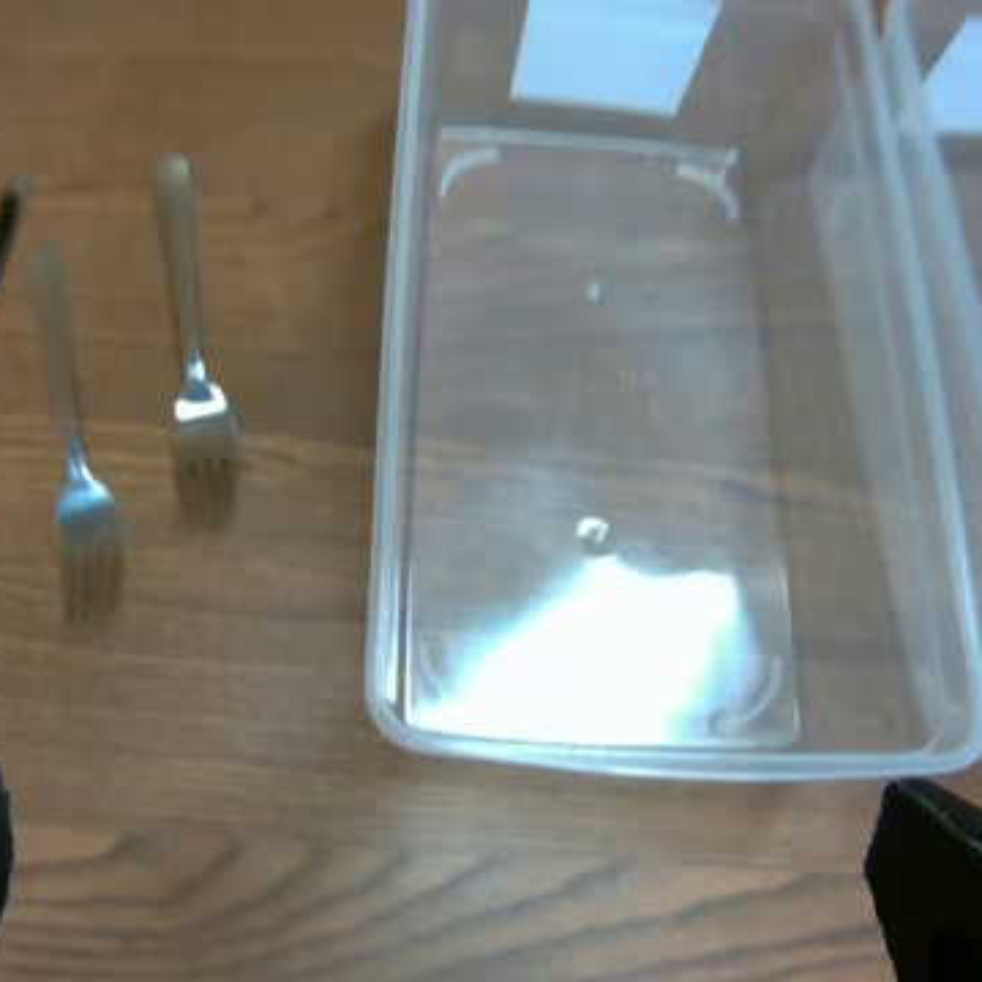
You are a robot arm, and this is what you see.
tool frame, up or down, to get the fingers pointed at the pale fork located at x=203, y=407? down
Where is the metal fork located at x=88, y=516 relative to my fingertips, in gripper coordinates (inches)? left 5.6, down 3.7, forward 9.6
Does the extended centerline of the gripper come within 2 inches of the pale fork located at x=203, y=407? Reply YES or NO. NO
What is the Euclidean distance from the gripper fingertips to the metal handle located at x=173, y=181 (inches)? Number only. 15.4
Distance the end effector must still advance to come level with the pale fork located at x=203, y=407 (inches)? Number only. 11.1
